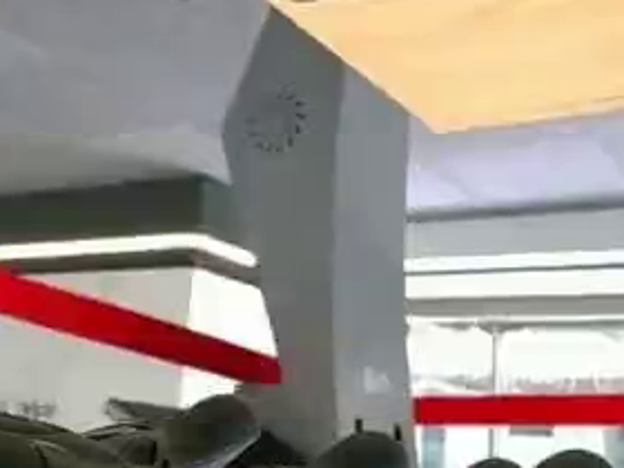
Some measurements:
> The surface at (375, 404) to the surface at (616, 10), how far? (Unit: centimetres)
Roughly 86.0 centimeters in a straight line.
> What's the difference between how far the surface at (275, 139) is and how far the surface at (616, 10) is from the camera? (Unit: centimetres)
86.9 centimeters more distance.
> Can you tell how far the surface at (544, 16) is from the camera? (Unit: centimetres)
Looks like 45.5 centimeters.
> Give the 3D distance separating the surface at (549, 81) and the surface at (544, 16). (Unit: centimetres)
Best guess: 8.7 centimeters.
